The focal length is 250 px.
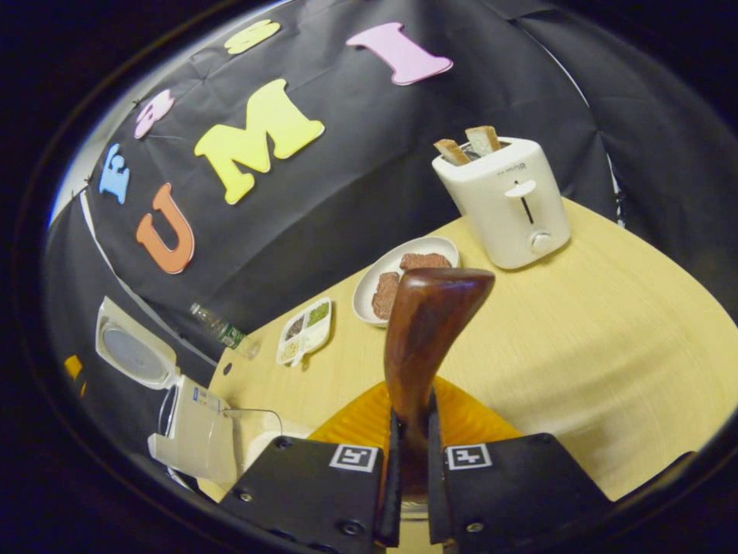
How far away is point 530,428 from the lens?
0.434 ft

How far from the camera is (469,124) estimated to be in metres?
0.462

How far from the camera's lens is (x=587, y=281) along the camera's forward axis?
19.5cm

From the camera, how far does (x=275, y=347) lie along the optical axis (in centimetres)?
55.9

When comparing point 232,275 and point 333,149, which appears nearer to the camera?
point 333,149

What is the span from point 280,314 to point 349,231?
0.401 metres

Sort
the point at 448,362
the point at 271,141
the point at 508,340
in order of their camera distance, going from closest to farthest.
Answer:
the point at 508,340 → the point at 448,362 → the point at 271,141

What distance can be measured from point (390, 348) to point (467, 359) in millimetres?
194

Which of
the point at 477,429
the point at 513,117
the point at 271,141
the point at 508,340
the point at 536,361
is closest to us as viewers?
the point at 477,429

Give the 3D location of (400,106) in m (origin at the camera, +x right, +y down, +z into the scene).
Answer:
(0.053, -0.469, 0.460)

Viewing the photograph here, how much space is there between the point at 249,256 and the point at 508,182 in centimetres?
70.4

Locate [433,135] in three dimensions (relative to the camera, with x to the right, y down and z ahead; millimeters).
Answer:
(140, -393, 492)

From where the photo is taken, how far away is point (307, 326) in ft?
1.668

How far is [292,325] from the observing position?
1.861 ft

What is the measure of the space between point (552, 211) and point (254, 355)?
28.75 inches

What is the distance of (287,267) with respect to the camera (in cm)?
70.5

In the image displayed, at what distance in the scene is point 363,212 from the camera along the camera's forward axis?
2.014ft

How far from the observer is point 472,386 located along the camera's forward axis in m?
0.207

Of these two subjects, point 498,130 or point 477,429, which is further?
point 498,130

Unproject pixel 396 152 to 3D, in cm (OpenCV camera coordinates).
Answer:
(5.4, -34.1, 52.7)

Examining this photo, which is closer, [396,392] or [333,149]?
[396,392]

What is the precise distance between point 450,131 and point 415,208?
246mm

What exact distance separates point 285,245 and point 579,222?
2.240ft
